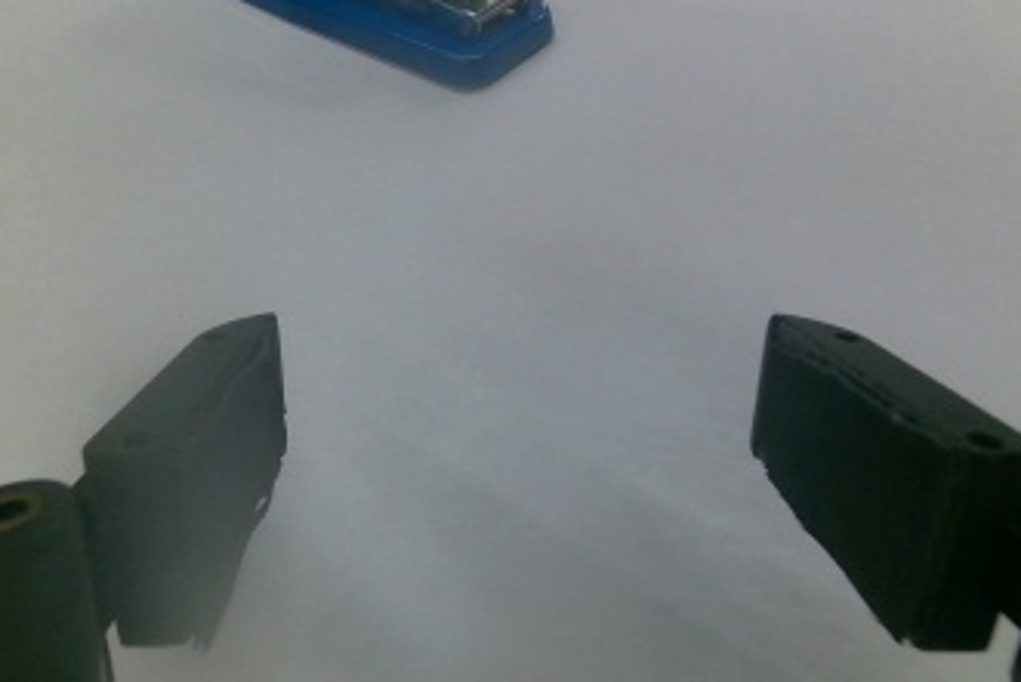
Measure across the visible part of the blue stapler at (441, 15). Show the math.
Physical size ≈ 9.6 cm
Opposite edges: (282, 15), (550, 15)
Apparent size = 550 - 282 = 268 px
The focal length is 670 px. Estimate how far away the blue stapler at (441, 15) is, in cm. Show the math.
Depth = focal length · physical size / apparent size = 670 · 9.6 / 268 = 24.0 cm
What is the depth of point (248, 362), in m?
0.083
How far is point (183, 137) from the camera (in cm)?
20.6
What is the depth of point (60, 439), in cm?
14.1
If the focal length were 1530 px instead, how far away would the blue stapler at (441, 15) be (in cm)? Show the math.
Depth = focal length · physical size / apparent size = 1530 · 9.6 / 268 = 54.8 cm
